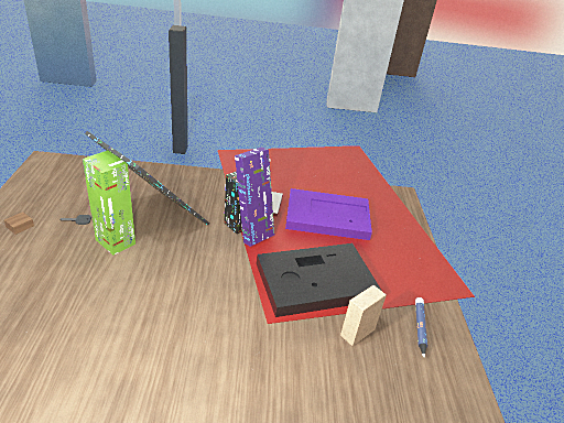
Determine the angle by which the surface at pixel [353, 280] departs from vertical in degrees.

90

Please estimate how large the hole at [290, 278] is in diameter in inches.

1.4

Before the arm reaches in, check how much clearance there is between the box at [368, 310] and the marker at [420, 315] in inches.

2.8

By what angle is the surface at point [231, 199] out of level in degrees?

90

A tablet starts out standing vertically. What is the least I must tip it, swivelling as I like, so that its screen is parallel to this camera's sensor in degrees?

36

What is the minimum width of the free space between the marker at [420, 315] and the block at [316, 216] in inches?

7.2

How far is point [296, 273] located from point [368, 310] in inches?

6.7

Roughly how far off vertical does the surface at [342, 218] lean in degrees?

84

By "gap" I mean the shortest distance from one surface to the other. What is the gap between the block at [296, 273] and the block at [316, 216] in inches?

1.9

